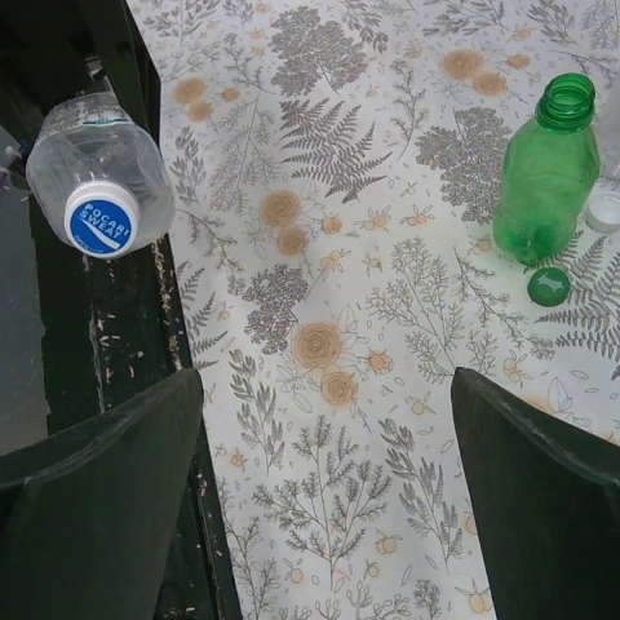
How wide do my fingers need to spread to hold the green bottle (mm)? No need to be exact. The green bottle has a width of 57 mm.
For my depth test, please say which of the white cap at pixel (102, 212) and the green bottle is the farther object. Between the green bottle and the white cap at pixel (102, 212), the one that lies farther from the camera is the green bottle.
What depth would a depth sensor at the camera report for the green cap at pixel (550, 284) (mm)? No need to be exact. Judging by eye, the green cap at pixel (550, 284) is 390 mm from the camera.
